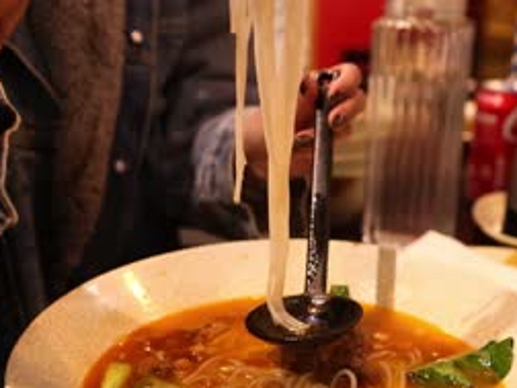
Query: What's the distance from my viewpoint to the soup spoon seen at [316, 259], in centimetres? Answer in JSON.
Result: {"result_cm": 62.5}
